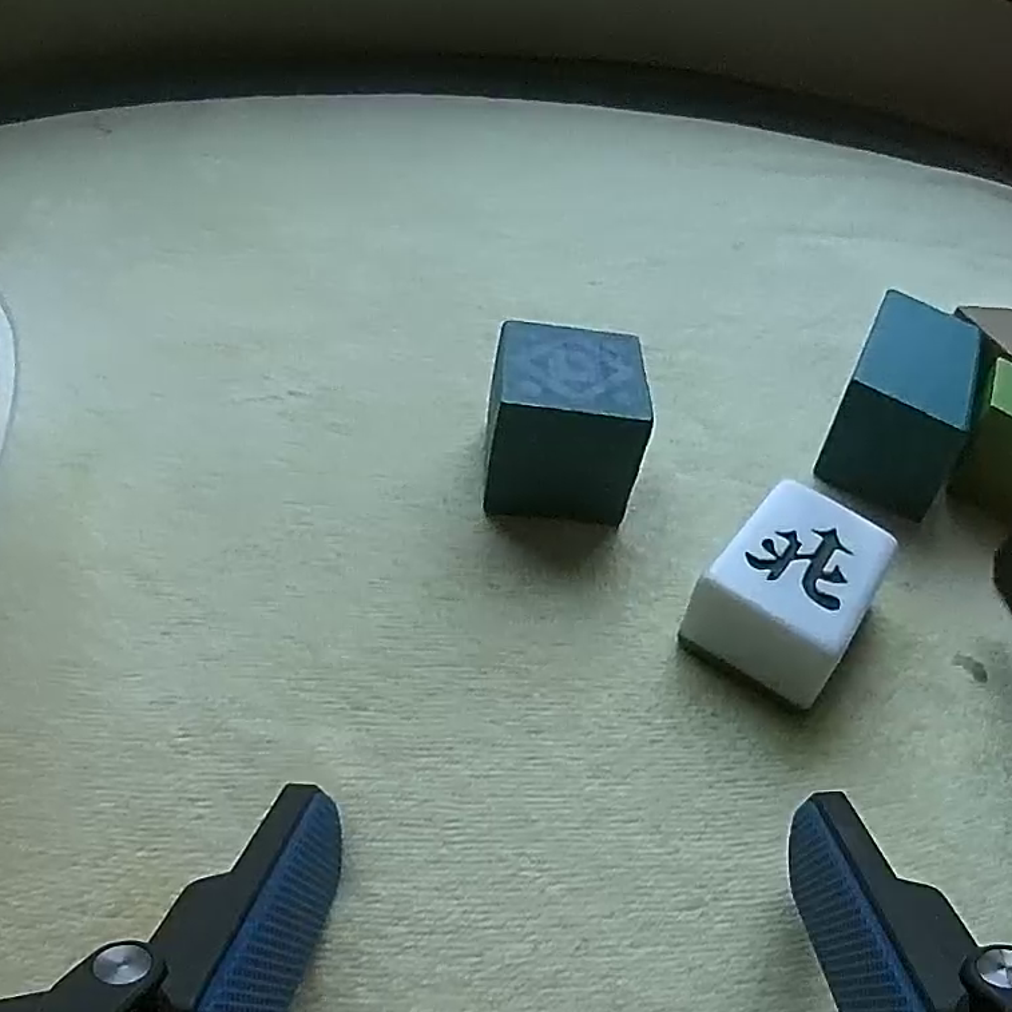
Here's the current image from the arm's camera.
To tow the black character further from the centre of the photo, which side of it should the rope be tied to, right or left?
right

If this photo were flipped horizontally, which side would the black character be on, right or left?
left

Would the black character have a bigger row number than the teal cube at pixel <570, 423> in an image array where row 0 is the top?
yes

